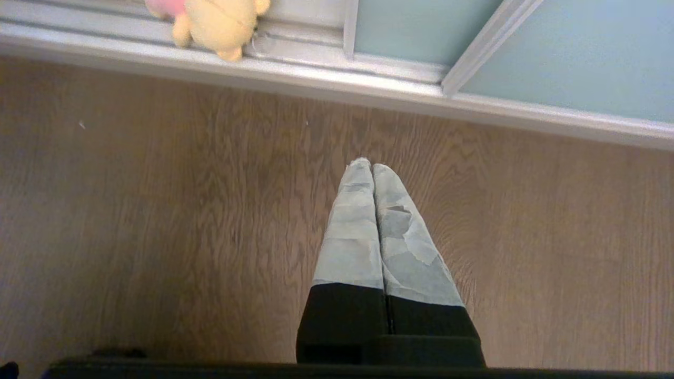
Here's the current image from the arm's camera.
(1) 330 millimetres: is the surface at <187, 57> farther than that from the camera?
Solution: yes
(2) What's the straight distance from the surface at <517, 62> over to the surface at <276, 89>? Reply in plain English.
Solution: As the crow flies, the surface at <517, 62> to the surface at <276, 89> is 363 millimetres.
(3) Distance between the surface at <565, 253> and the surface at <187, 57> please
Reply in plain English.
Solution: The 3D distance between the surface at <565, 253> and the surface at <187, 57> comes to 698 millimetres.
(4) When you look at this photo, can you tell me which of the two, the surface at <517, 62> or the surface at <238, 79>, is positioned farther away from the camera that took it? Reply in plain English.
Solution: Seen from the camera, of the surface at <517, 62> and the surface at <238, 79> the further one is the surface at <238, 79>.
